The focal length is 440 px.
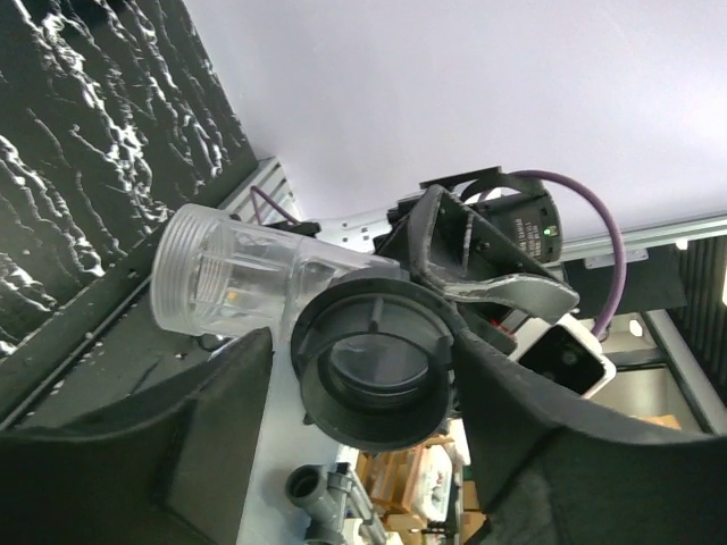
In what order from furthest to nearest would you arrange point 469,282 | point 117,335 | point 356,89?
point 356,89 → point 117,335 → point 469,282

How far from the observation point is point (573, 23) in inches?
24.45

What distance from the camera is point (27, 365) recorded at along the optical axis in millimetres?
341

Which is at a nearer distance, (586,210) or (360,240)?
(360,240)

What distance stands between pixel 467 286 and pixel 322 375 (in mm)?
67

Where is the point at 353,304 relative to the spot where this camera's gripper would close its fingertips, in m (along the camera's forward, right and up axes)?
(0.000, -0.002, 0.010)

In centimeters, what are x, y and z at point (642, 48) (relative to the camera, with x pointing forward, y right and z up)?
(62.6, 39.6, 32.7)

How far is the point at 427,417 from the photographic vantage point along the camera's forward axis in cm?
15.8

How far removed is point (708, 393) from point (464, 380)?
4.86 meters

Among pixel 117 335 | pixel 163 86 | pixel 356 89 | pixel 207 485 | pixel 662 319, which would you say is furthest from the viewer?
pixel 662 319

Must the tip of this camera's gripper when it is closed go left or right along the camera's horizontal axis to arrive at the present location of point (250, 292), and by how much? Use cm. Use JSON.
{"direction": "left", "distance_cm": 4.4}

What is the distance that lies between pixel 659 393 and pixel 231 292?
499.0 centimetres

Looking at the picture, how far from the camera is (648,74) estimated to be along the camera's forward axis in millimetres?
643

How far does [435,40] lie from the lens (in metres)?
0.66

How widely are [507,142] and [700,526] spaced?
2.491ft

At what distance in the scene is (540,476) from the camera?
7.5 centimetres

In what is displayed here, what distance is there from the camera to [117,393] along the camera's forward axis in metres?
0.41

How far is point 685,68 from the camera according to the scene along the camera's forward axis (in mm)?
632

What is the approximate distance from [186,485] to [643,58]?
0.79 meters

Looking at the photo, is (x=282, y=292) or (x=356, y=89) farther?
(x=356, y=89)

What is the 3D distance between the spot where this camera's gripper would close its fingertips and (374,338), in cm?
1.6

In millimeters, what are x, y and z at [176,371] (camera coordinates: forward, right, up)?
(479, -205, -104)

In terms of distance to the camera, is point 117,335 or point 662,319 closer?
point 117,335

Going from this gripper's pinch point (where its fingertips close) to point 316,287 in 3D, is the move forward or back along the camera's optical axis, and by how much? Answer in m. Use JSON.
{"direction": "forward", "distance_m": 0.029}

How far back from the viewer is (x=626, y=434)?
60mm

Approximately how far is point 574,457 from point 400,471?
2.81 metres

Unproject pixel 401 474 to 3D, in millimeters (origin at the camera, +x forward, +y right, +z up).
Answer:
(2606, 215, -1168)
